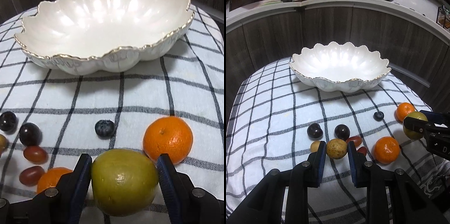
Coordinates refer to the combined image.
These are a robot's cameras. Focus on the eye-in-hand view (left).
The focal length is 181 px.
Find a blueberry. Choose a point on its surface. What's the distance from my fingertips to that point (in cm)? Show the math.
Where the fingertips would meet: pixel (126, 158), depth ≈ 12.9 cm
Blueberry: pixel (105, 128), depth ≈ 18.5 cm
Forward = object depth − fingertip depth = 18.5 − 12.9 = 5.6 cm
Right of the fingertips ≈ -2.2 cm
Down from the fingertips ≈ -1.6 cm
Total distance = √(forward² + right² + down²) = √(5.6² + (-2.2)² + (-1.6)²) = 6.2 cm
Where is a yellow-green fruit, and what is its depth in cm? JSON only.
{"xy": [125, 183], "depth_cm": 9.3}
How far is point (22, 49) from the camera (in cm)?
19.3
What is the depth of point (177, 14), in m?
0.260
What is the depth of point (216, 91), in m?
0.210
